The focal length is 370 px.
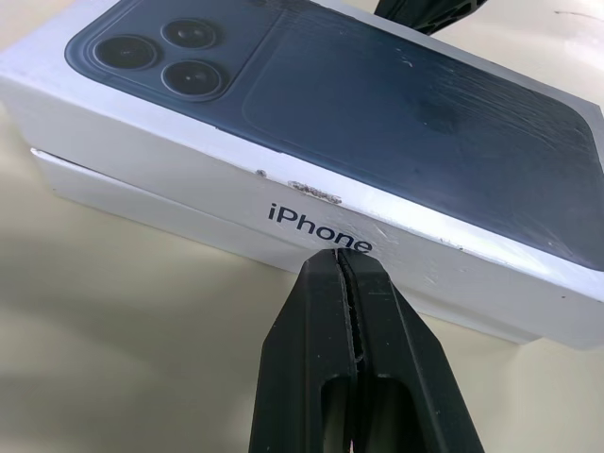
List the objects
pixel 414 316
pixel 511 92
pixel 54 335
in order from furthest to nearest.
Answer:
pixel 511 92
pixel 54 335
pixel 414 316

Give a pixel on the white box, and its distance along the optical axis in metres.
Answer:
[142,204], 0.105 metres

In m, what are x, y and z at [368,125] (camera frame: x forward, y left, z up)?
(0.100, -0.018, 0.028)

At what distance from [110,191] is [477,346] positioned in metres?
0.12

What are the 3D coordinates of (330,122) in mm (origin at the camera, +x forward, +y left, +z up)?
(97, -8, 28)

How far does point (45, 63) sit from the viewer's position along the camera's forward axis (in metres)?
0.09

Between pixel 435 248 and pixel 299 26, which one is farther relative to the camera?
pixel 299 26

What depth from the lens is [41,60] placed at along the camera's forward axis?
0.09 metres

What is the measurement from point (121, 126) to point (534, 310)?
0.11 metres

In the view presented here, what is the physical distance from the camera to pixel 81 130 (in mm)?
88

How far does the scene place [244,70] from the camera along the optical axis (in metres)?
0.10

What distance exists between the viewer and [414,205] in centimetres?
8.8

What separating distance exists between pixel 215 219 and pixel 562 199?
0.10 m

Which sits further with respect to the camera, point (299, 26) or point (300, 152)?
point (299, 26)

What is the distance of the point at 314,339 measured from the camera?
0.06 m

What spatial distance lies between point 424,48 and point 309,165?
0.08 meters

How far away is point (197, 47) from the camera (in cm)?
10.1

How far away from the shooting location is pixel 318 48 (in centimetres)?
11.6
